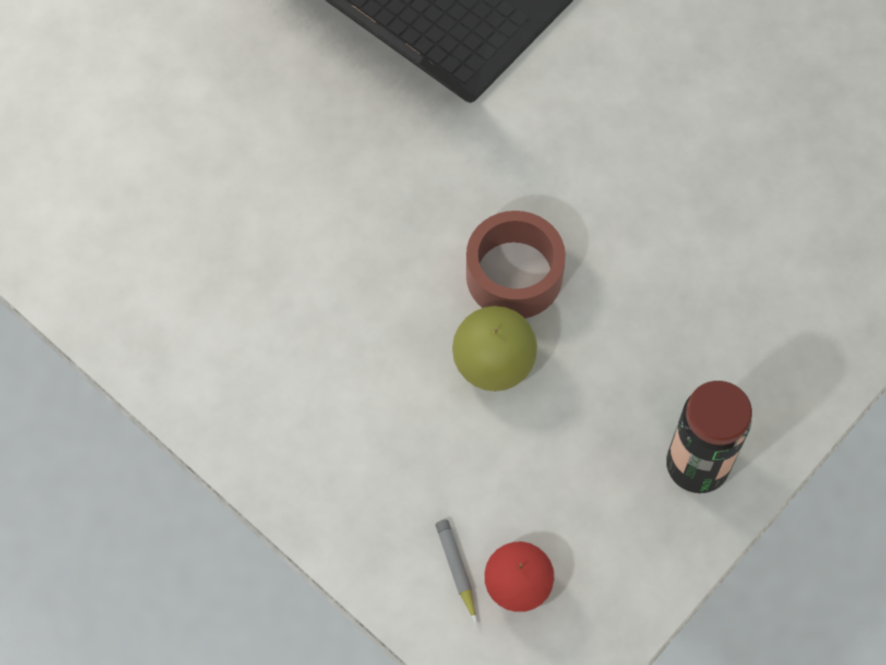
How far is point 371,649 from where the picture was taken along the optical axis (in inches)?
90.07

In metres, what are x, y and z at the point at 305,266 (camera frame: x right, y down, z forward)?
(-0.141, -0.068, 1.656)

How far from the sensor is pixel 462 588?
4.930ft

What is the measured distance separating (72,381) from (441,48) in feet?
3.240

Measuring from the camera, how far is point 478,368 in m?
1.541

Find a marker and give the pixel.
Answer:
[456, 564]

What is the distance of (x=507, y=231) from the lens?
5.381 ft

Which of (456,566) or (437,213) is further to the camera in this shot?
(437,213)

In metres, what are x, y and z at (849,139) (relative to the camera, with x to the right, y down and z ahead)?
(0.434, -0.206, 1.711)

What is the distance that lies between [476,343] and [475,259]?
0.106 meters

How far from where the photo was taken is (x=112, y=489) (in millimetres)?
2389

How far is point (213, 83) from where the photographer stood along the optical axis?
1.747 metres

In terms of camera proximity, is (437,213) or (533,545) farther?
(437,213)

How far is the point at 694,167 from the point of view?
1.699 m

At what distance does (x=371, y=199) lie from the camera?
168.7 cm

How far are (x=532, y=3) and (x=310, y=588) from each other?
3.163ft

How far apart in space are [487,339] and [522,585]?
0.238m

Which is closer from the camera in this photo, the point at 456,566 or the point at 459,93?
the point at 456,566
